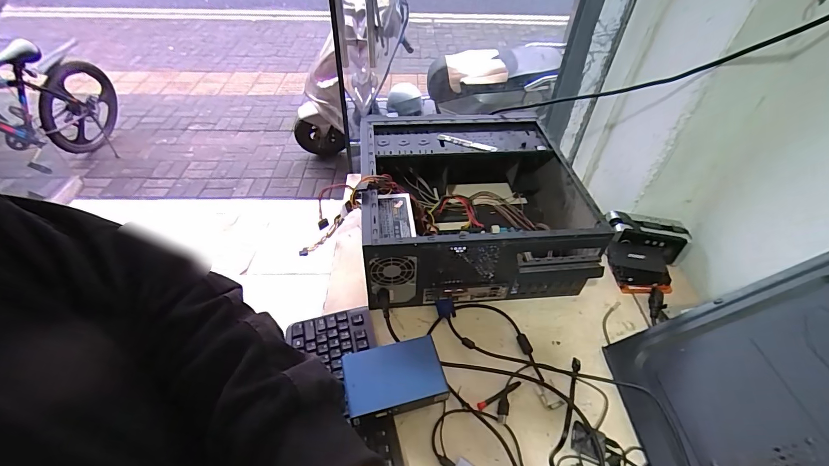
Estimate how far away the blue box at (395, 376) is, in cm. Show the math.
Edge pixels: (345, 390), (442, 367)
Actual size: about 15.6 cm
Size in pixels = sqrt((442 - 345)^2 + (390 - 367)^2) = 100 px
Focal length: about 380 px
Depth = focal length * actual size / size in pixels = 380 * 15.6 / 100 = 59.3 cm
